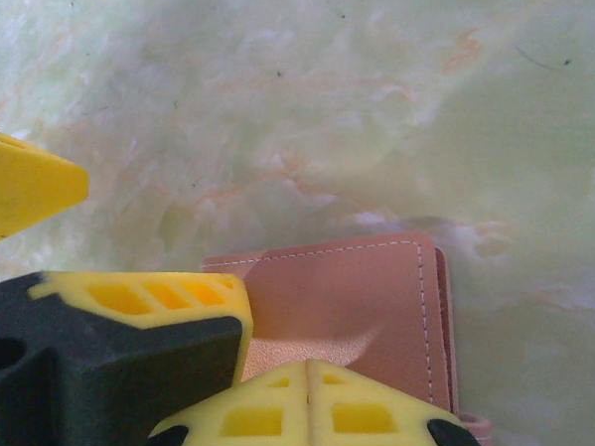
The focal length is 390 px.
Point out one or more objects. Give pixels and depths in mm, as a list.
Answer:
- card holder [357,289]: 103 mm

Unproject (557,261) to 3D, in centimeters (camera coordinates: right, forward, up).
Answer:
(6.2, 9.1, -0.9)

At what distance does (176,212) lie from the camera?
0.15 m

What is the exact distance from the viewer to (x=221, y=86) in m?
0.16

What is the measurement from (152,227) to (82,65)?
0.12 metres

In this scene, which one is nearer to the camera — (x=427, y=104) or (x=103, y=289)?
(x=103, y=289)

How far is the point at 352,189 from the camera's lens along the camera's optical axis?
0.398ft

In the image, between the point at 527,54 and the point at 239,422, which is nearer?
the point at 239,422

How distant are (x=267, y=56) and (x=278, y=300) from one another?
0.317ft

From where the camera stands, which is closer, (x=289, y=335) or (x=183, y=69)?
(x=289, y=335)

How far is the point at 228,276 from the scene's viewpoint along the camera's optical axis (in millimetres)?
111

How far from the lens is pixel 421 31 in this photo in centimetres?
12.3

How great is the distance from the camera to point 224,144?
151 millimetres

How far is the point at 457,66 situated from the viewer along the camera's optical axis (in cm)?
11.5

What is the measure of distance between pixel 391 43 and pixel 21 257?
0.674 feet

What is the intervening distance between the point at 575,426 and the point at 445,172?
6.7 centimetres

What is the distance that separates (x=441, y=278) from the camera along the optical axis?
0.328ft

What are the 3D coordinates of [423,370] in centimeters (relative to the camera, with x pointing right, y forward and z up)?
(3.0, 9.1, -3.5)
